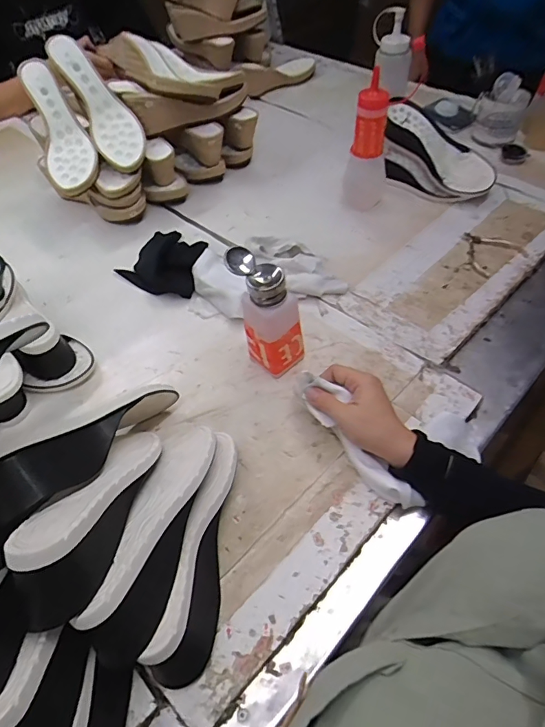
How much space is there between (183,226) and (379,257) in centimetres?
33.6

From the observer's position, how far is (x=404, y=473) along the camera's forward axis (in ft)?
1.475

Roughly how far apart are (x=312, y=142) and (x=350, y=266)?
0.562 meters

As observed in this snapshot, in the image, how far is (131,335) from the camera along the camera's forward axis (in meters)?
0.596

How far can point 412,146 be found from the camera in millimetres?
753

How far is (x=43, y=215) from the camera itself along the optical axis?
80.5cm

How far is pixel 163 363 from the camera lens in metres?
0.576

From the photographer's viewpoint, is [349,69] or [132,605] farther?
[349,69]

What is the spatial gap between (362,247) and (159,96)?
16.67 inches

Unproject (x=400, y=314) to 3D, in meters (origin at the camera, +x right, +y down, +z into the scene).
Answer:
(0.178, -0.068, 0.613)

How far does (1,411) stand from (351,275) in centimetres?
49.6

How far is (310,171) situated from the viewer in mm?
799

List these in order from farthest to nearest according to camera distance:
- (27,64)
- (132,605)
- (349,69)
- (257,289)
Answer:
(349,69) > (27,64) > (257,289) > (132,605)

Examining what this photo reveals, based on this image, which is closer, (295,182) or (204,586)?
(204,586)

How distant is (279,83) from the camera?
106.9cm

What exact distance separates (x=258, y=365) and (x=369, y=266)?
9.94 inches

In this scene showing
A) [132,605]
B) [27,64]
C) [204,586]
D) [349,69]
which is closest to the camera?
[132,605]

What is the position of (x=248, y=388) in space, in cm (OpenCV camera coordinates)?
(-3.0, 3.1, 54.6)

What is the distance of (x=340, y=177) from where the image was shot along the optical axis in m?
0.767

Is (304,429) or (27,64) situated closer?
(304,429)

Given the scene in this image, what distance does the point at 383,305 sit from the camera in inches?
24.68

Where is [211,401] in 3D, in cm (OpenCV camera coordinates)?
(-7.4, 4.6, 53.5)

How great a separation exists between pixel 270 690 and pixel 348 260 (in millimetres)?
549
